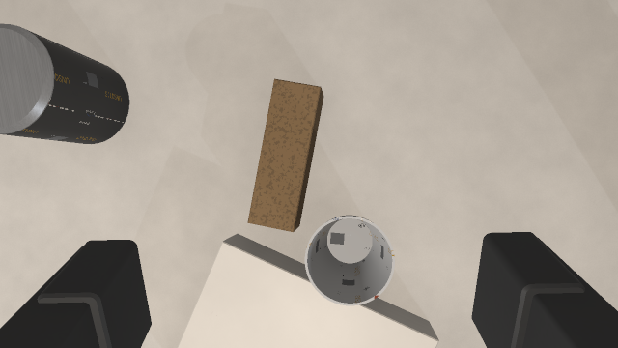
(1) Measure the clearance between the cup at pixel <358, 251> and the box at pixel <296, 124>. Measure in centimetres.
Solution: 2.0 cm
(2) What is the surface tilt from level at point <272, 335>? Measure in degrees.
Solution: 0°
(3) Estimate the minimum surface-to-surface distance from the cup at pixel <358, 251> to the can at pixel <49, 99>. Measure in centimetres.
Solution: 19.6 cm
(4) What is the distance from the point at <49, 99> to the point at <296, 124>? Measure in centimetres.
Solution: 17.0 cm
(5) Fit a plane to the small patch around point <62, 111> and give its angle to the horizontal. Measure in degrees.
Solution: 90°
